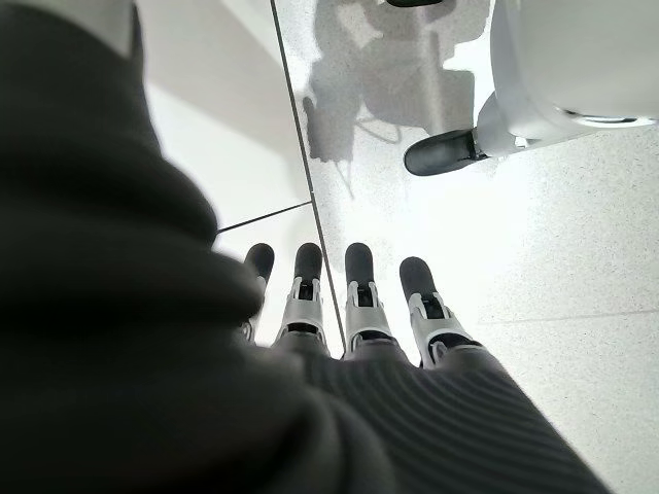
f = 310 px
### What's the depth of the pale floor @ (x=556, y=258) in this frame?
Roughly 0.557 meters from the viewpoint.

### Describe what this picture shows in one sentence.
A wrist camera looks past dark ribbed material at a robotic hand with black-tipped fingers above a pale, speckled surface with dark seams and a shadow on it.

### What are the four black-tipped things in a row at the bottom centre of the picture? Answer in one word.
Fingers

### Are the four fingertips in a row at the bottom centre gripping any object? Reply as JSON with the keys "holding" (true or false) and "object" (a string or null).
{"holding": false, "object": null}

